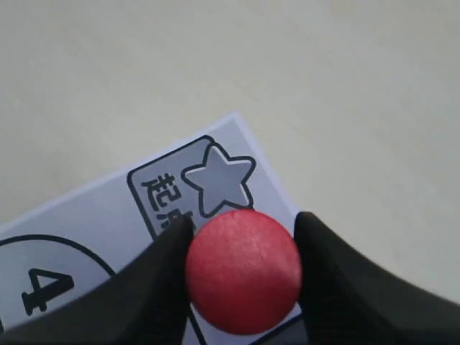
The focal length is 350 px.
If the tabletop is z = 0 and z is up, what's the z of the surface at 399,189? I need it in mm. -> 0 millimeters
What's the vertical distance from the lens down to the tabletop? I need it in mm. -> 171 millimeters
